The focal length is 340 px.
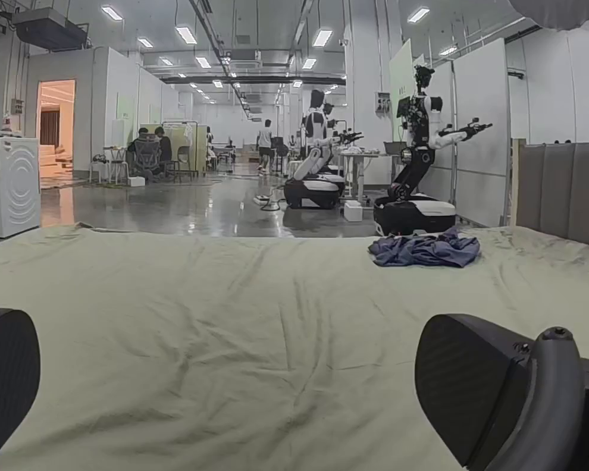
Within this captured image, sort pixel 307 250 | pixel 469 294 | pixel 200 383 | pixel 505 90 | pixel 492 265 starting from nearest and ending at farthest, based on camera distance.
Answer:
pixel 200 383, pixel 469 294, pixel 492 265, pixel 307 250, pixel 505 90

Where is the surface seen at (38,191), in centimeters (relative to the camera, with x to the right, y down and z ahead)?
(-233.0, -29.4, 249.0)

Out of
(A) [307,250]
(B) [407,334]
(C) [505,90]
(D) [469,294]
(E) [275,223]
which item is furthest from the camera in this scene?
(E) [275,223]

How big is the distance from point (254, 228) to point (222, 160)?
16.986ft

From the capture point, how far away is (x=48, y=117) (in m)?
6.22

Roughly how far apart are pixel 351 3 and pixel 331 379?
23.691 ft

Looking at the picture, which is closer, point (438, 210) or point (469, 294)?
point (469, 294)

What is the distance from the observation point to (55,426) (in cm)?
28.3

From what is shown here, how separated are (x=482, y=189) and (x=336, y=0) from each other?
19.743ft

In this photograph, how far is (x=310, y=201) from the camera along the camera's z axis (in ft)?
14.85

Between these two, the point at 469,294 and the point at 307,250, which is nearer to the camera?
the point at 469,294

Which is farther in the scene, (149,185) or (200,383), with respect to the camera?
(149,185)

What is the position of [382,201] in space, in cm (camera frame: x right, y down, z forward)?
(80.2, -28.0, 304.0)

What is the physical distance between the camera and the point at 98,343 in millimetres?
467

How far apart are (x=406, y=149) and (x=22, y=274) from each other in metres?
2.93

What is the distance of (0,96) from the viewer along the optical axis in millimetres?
5086

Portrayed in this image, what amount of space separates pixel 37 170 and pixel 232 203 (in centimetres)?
282.2

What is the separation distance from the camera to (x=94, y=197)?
4.58 meters

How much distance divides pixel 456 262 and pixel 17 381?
99.7 centimetres

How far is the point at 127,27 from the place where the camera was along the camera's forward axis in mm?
6848

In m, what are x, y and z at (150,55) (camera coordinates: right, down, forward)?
(-3.702, -4.613, 7.307)

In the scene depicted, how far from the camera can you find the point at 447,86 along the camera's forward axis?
3.54 meters

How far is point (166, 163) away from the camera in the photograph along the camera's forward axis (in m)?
6.84
